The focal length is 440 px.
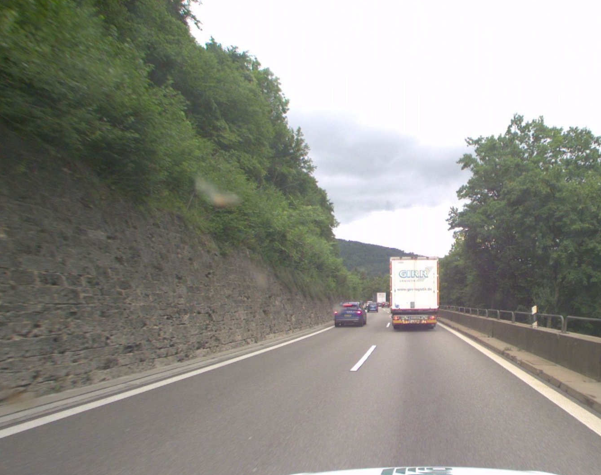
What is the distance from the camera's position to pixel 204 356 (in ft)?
43.3

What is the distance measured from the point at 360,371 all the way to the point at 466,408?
401 cm

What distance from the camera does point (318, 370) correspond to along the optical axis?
10.0 metres

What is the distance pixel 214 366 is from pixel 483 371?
21.7 feet

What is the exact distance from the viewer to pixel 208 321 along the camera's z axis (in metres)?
14.2

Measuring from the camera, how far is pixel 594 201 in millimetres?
22268

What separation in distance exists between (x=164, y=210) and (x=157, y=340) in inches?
159

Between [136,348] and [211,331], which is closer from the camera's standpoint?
[136,348]

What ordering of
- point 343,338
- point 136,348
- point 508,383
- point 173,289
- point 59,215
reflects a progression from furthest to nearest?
point 343,338
point 173,289
point 136,348
point 59,215
point 508,383

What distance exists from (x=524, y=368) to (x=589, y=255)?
52.8 feet

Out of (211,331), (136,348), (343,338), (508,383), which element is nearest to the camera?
(508,383)

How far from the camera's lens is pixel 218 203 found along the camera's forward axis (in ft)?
58.7

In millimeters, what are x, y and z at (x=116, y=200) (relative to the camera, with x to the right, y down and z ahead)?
(-4096, -742, 11946)

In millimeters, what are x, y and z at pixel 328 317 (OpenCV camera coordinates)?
(2229, 6009, 33176)

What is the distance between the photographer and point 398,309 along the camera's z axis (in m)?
21.4

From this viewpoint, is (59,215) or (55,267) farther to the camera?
(59,215)

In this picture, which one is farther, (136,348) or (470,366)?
(136,348)

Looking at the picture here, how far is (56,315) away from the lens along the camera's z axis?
29.5 feet

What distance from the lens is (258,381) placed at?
347 inches

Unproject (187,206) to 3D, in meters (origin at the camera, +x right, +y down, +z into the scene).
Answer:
(-3.44, -0.89, 16.01)

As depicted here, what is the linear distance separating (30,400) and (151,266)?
16.2 feet

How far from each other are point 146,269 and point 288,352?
15.5 ft

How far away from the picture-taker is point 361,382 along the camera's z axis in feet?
26.6
